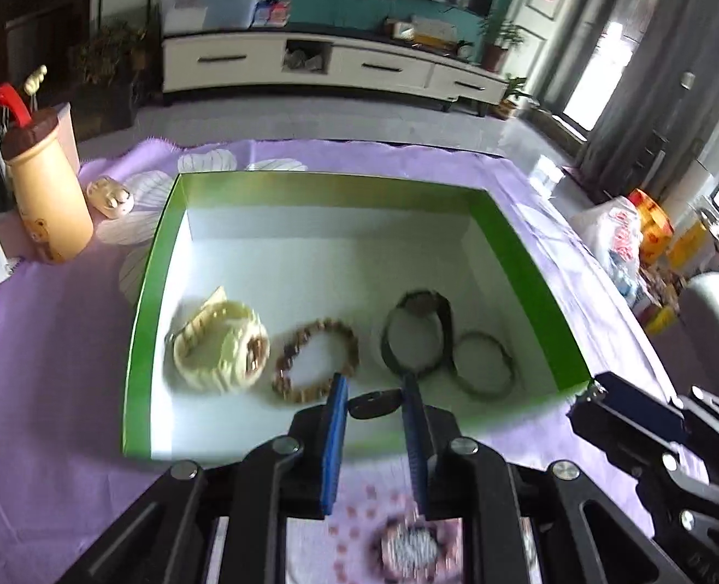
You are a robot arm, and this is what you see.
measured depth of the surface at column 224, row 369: 17.9 cm
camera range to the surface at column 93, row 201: 26.7 cm
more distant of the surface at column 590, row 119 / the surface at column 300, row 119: The surface at column 590, row 119
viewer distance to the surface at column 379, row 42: 137.6 cm
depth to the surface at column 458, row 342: 26.4 cm
